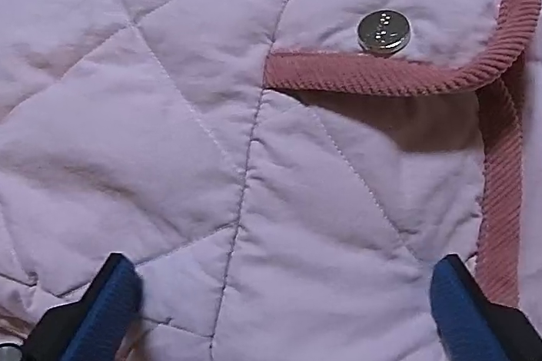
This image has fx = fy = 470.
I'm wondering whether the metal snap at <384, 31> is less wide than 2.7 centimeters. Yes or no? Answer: Yes.
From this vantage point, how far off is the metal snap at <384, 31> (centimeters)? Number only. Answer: 12.0
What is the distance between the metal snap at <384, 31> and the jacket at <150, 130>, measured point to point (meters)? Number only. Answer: 0.068
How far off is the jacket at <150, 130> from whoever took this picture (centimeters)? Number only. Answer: 12.5
